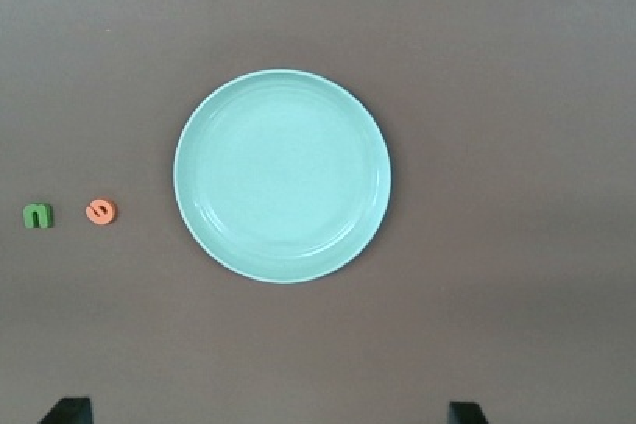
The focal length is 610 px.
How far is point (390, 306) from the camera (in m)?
0.598
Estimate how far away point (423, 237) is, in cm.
58.2
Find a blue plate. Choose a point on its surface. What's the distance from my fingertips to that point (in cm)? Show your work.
Where the fingertips would meet: pixel (276, 415), depth ≈ 16.4 cm
Blue plate: pixel (282, 166), depth ≈ 56.9 cm
Forward = object depth − fingertip depth = 56.9 − 16.4 = 40.5 cm
Right of the fingertips ≈ -2.0 cm
Down from the fingertips ≈ -8.8 cm
Distance = √(forward² + right² + down²) = √(40.5² + (-2.0)² + (-8.8)²) = 41.5 cm
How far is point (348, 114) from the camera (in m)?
0.546
